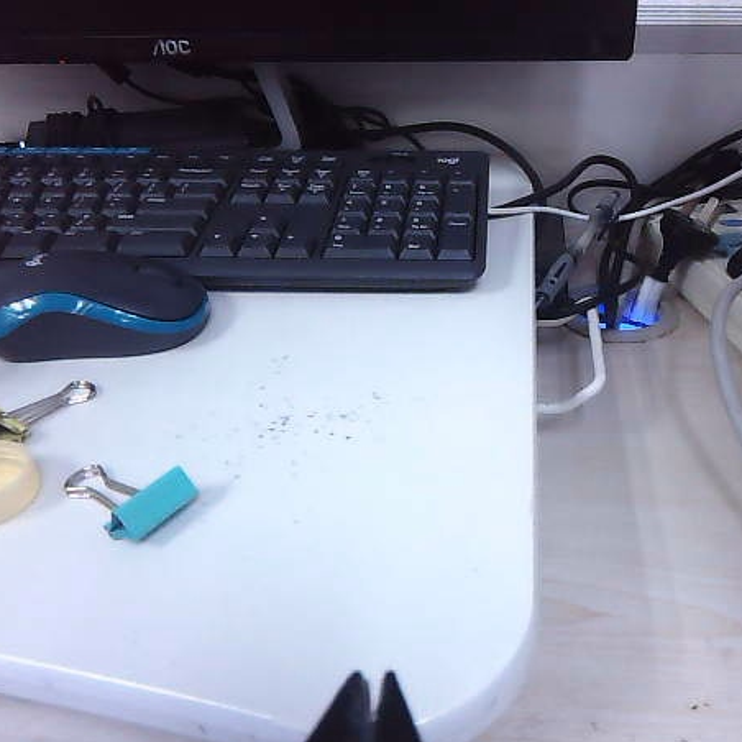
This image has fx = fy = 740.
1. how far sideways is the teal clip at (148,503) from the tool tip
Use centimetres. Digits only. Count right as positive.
-8.8
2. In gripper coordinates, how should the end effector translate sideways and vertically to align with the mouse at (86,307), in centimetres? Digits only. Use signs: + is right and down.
[-14.8, 5.3]
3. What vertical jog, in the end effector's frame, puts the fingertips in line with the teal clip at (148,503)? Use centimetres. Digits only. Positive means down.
7.1
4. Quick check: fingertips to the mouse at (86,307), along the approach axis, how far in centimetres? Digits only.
22.2
